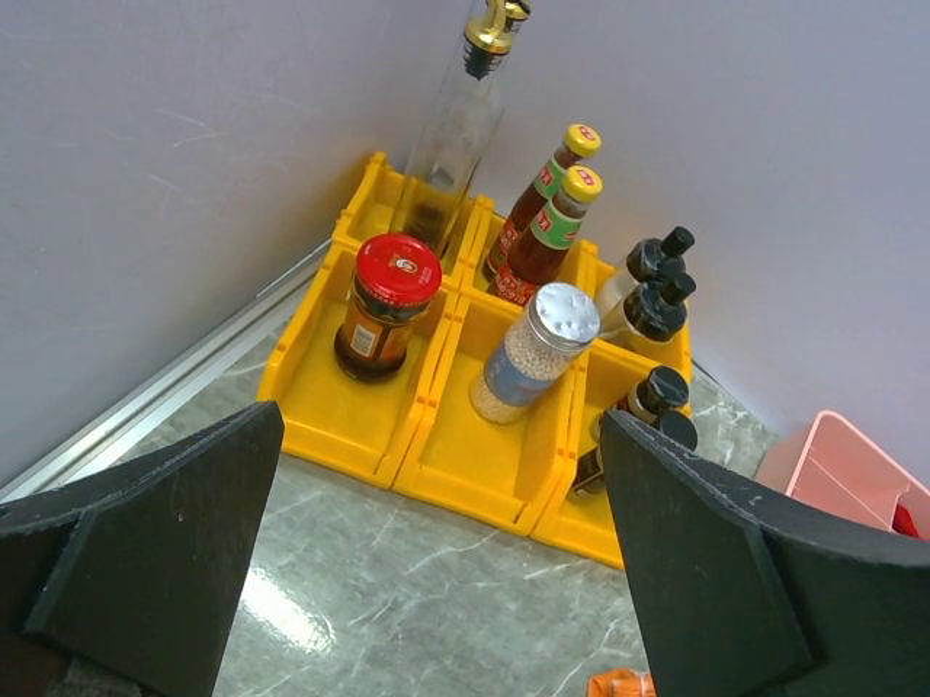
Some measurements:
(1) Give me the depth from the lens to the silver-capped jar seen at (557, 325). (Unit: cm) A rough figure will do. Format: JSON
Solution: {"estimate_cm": 43}
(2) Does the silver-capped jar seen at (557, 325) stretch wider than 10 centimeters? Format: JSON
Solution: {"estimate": false}
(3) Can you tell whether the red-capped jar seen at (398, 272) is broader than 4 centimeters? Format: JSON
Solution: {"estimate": true}
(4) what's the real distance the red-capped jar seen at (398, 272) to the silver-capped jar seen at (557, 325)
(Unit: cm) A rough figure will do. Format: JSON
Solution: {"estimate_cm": 13}
